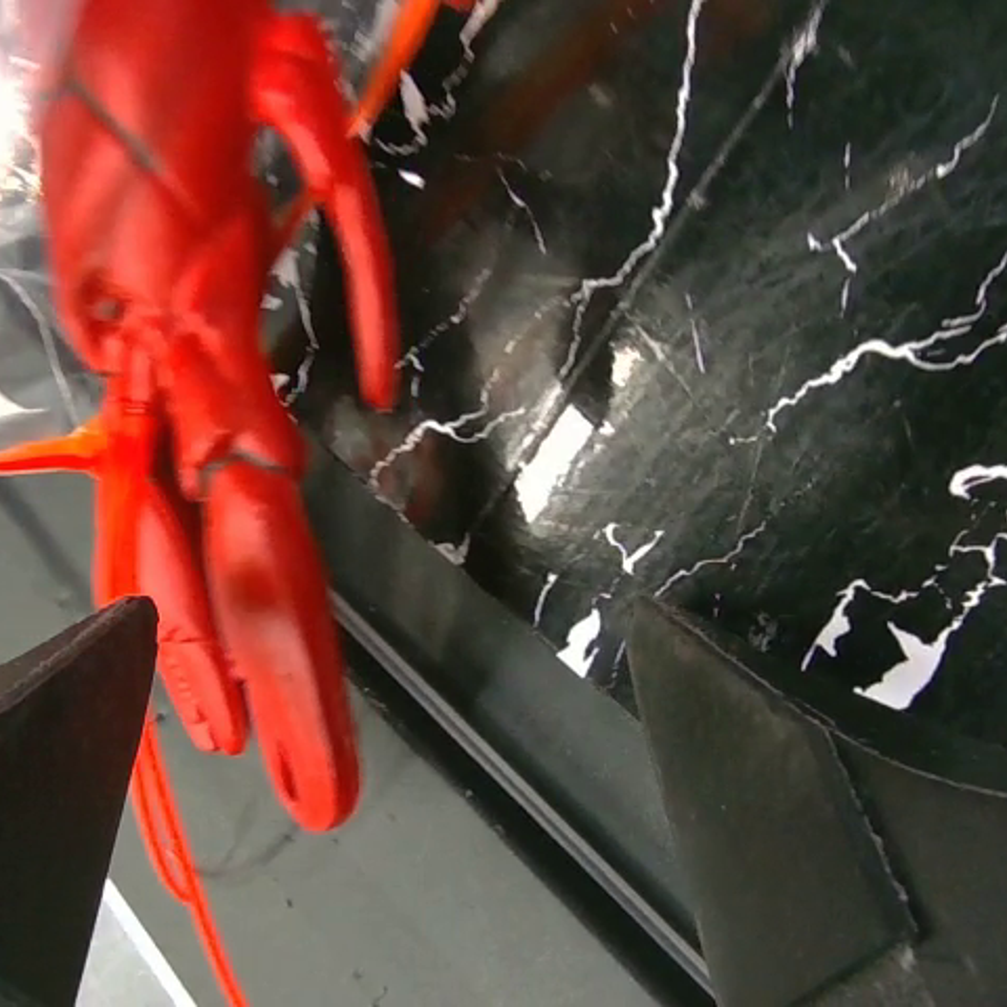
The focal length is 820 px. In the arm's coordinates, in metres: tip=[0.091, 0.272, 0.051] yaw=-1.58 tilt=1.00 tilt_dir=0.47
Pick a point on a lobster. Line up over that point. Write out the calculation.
Lobster: pixel (194, 315)
Where the gripper would land: (492, 597)
Offset right in the picture ≈ -0.029 m
Offset up in the picture ≈ 0.055 m
Picture right, in the arm's axes = (cos(yaw), sin(yaw)) = (cos(-1.58), sin(-1.58)) = (-0.009, -1.000)
Picture up, in the arm's axes = (-sin(yaw), cos(yaw)) = (1.000, -0.009)
Move = offset right × picture right + offset up × picture up = -0.029 × (-0.009, -1.000) + 0.055 × (1.000, -0.009) = (0.055, 0.029) m
Goal = tip + move = (0.091, 0.272) + (0.055, 0.029) = (0.146, 0.301) m
Distance to move = √(0.055² + 0.029²) = 0.062 m
Already lined up (within 0.02 m)? 0.062 ≥ 0.02, so no
